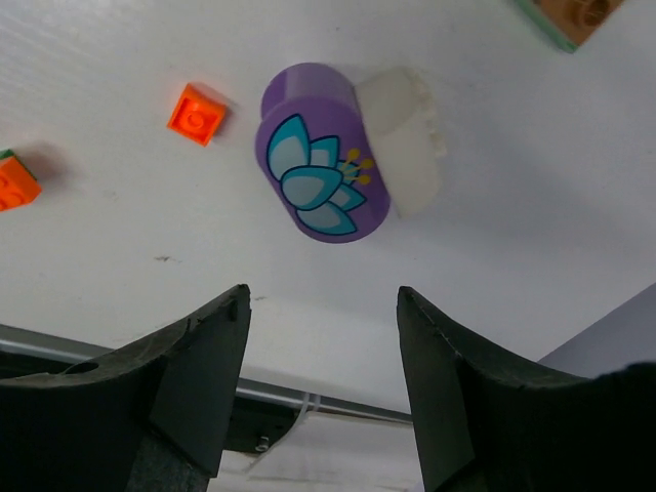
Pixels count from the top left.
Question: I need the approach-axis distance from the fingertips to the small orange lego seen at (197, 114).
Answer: The small orange lego seen at (197, 114): 50 millimeters.

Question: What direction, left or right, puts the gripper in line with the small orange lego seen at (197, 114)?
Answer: Left, no doubt.

